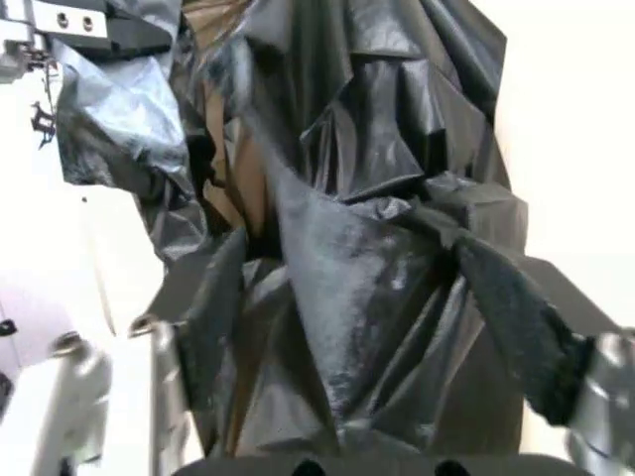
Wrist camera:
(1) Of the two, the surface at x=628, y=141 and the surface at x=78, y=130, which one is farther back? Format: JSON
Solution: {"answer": "surface at x=628, y=141"}
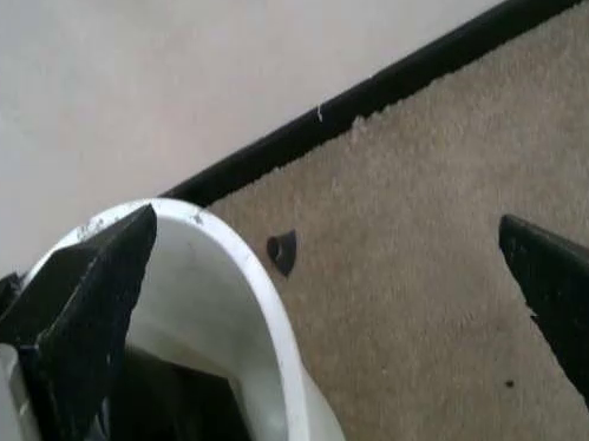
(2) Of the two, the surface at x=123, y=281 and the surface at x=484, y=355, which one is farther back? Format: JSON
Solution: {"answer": "surface at x=484, y=355"}
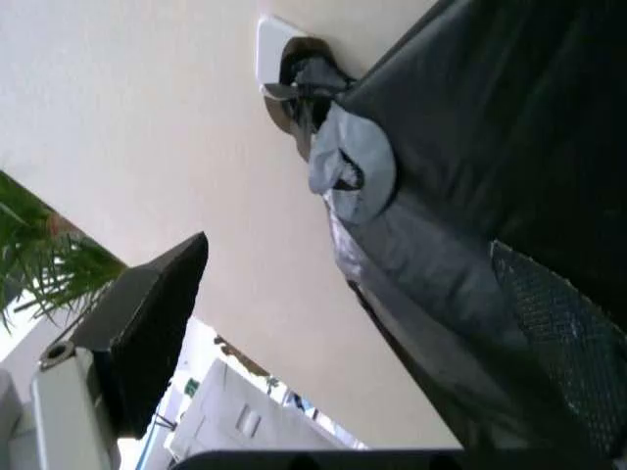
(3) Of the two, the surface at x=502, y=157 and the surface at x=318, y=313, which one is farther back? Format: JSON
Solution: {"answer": "surface at x=318, y=313"}
